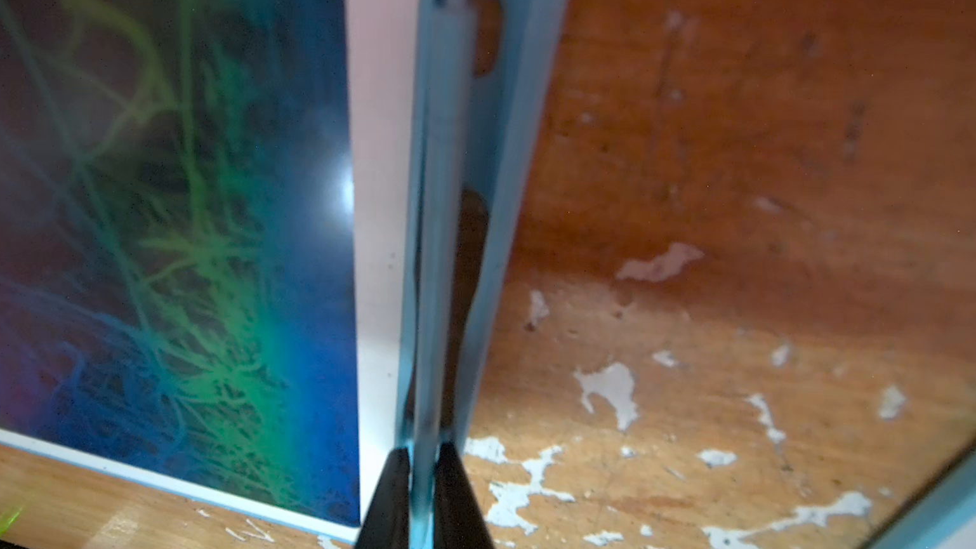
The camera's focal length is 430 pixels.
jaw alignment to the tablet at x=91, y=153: 0.056 m left, 0.067 m up
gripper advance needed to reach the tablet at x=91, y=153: 0.006 m
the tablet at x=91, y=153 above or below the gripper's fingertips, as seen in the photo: above
